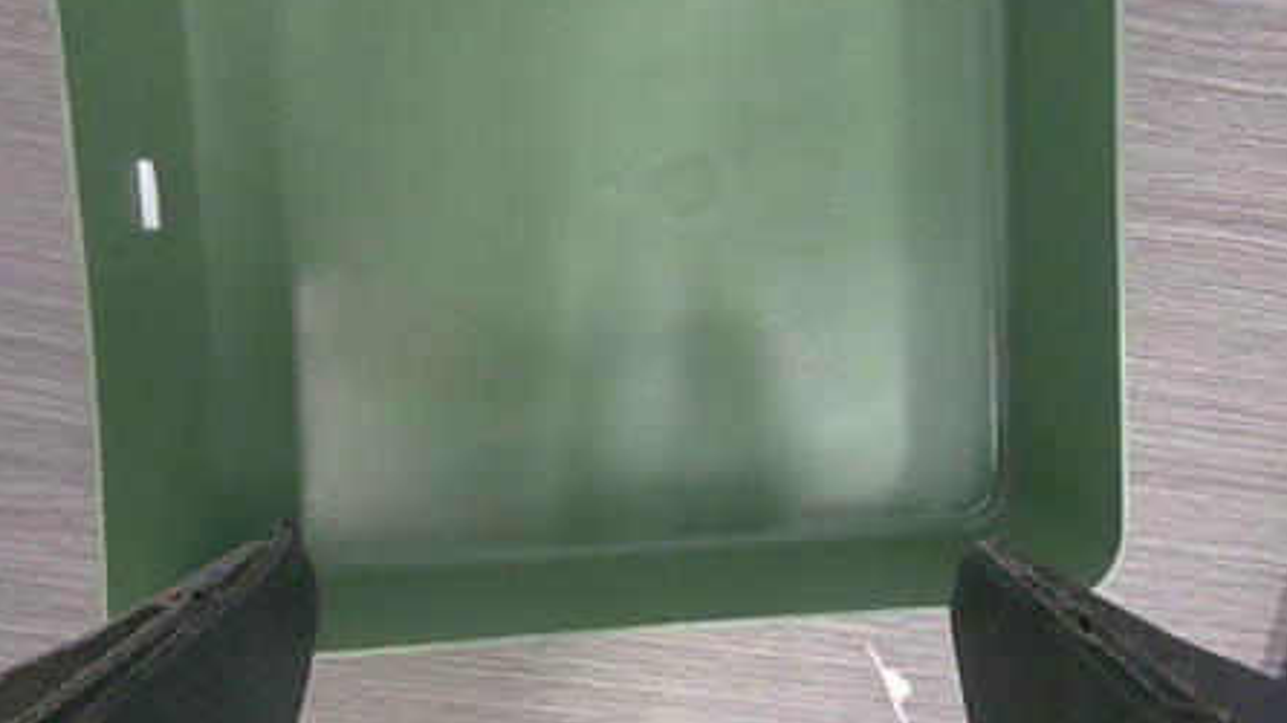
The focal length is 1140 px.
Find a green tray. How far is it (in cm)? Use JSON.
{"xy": [594, 122], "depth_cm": 26.4}
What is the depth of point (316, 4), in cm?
25.7
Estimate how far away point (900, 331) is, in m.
0.27
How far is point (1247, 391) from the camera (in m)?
0.28
